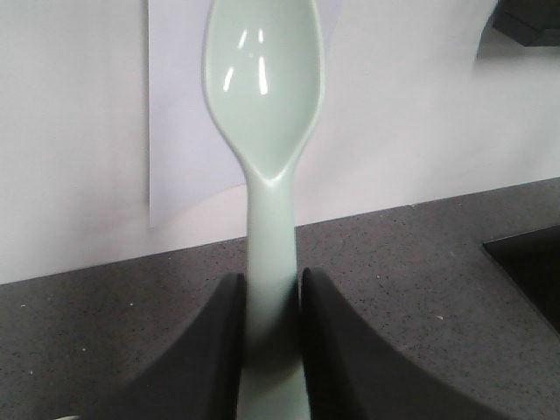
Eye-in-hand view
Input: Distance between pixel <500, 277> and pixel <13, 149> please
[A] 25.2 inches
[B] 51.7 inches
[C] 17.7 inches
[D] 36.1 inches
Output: A
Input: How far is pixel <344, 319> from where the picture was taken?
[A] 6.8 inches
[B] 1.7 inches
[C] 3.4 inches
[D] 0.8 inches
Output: C
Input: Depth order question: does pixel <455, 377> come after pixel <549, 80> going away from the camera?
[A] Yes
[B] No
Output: B
